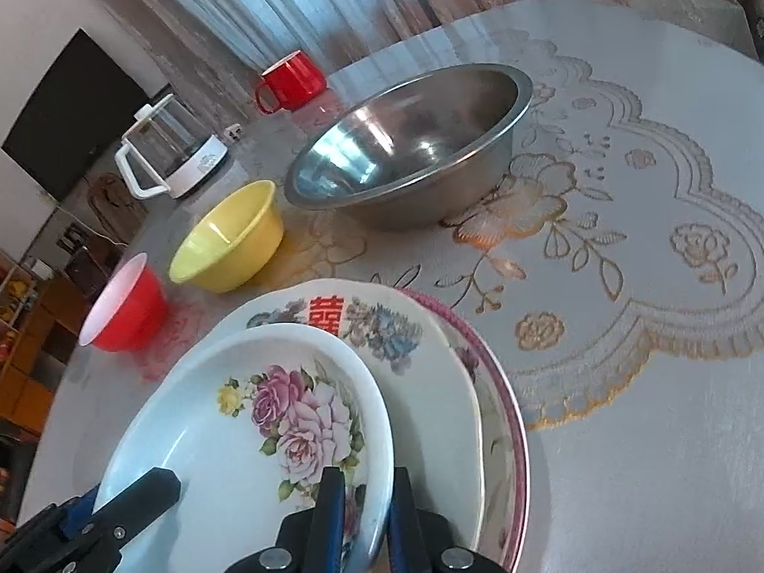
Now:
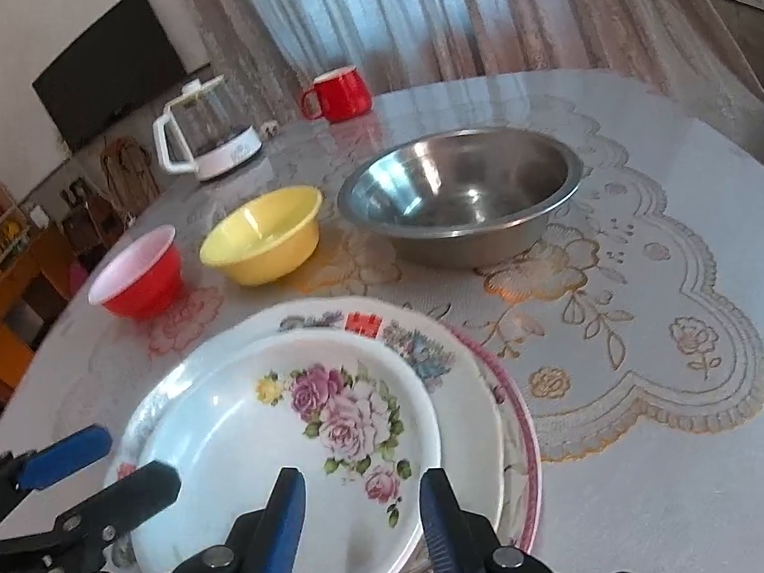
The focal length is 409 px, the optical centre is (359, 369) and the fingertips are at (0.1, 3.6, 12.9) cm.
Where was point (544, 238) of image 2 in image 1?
[512, 172]
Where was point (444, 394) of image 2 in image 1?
[413, 373]
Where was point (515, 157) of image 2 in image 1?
[461, 94]
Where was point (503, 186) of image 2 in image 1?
[458, 128]
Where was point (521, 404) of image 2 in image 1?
[496, 366]
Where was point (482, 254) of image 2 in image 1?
[445, 203]
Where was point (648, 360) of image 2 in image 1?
[651, 283]
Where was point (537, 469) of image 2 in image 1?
[522, 441]
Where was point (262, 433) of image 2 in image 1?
[225, 450]
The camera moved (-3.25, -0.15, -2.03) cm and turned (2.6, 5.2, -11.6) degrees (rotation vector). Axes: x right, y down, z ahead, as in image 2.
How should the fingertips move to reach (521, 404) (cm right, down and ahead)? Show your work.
Same point in image 1: (496, 366)
Lens distortion: too large to triangulate
Estimated depth ≈ 15.5 cm
Right of the camera ≈ 6.5 cm
Down from the camera ≈ 1.4 cm
Offset = (right, down, depth) - fingertips = (6.5, 1.4, 15.5) - (0.1, 3.6, 12.9) = (6.4, -2.2, 2.6) cm
Is that point where the fingertips would close? no
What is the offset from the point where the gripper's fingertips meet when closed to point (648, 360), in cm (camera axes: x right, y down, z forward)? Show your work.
Same point in image 1: (651, 283)
Lens distortion: too large to triangulate
Estimated depth ≈ 17.4 cm
Right of the camera ≈ 15.1 cm
Down from the camera ≈ -0.5 cm
Offset = (right, down, depth) - fingertips = (15.1, -0.5, 17.4) - (0.1, 3.6, 12.9) = (15.0, -4.1, 4.5) cm
Is that point where the fingertips would close? no
